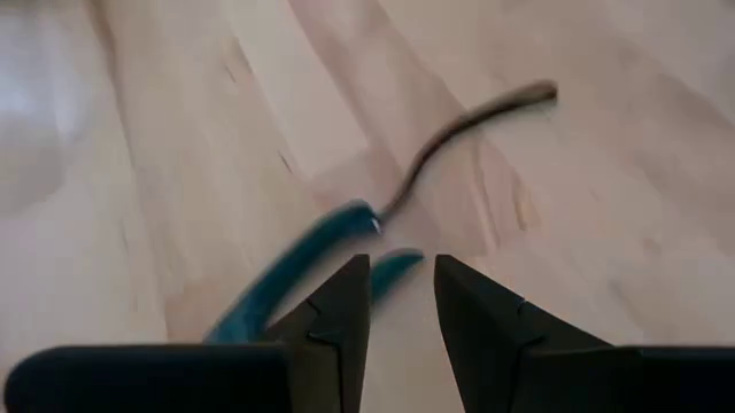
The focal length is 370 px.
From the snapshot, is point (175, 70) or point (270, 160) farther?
point (175, 70)

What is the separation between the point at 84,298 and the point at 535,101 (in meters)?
0.261

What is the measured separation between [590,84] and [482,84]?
0.174ft

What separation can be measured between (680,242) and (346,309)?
0.155m

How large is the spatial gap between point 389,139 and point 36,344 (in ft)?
0.708

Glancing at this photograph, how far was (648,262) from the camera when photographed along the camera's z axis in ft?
0.497

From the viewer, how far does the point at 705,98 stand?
17.3 cm

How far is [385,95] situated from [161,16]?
20.0 centimetres

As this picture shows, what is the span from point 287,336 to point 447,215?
12.6 cm

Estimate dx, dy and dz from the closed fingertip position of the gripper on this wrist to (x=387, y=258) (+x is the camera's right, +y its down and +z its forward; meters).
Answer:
(-0.002, 0.003, 0.062)

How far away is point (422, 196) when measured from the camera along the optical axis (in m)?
0.182

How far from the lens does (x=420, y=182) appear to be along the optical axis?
0.185m

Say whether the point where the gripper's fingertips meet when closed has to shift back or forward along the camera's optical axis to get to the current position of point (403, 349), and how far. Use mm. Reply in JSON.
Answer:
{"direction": "forward", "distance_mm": 48}

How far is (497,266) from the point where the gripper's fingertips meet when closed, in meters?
0.070

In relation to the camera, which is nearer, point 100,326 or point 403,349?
point 403,349

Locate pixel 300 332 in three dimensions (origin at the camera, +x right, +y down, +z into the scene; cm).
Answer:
(-1.2, 2.1, 6.4)

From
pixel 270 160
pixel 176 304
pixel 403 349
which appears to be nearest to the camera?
pixel 403 349

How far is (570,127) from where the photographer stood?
180 mm

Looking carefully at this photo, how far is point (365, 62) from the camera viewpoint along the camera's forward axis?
0.223 metres

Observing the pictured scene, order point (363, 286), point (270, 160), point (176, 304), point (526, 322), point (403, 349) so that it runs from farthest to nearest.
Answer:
point (270, 160) → point (176, 304) → point (403, 349) → point (363, 286) → point (526, 322)

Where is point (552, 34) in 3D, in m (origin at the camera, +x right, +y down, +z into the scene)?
(0.101, -0.097, 0.203)

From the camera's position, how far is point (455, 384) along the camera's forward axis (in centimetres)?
14.8

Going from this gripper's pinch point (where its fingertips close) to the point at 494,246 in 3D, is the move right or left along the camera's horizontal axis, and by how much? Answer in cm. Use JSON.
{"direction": "right", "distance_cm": 4.5}

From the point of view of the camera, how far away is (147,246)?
0.204 meters

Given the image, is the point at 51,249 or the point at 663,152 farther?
the point at 51,249

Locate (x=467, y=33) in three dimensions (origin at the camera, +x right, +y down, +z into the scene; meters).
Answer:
(0.057, -0.103, 0.215)

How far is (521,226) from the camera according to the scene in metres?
0.167
